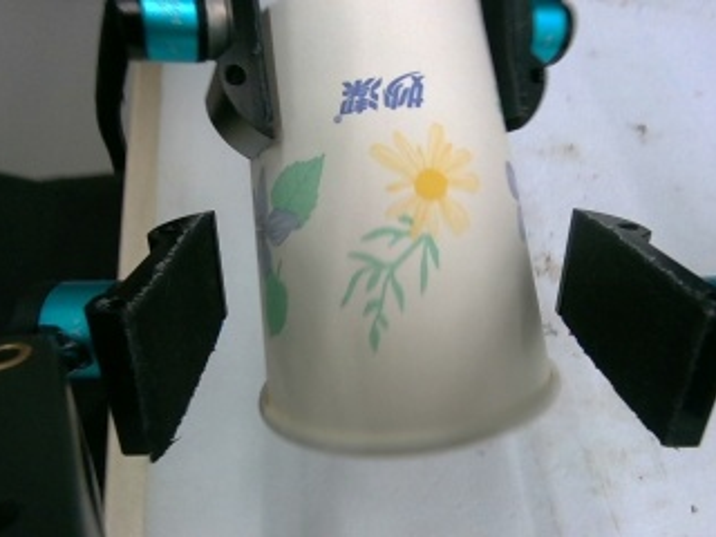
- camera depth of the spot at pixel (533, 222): 233 millimeters.
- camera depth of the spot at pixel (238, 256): 205 millimeters.
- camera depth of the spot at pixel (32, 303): 83 millimeters.
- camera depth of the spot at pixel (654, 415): 78 millimeters.
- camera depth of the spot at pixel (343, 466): 174 millimeters.
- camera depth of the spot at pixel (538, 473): 181 millimeters.
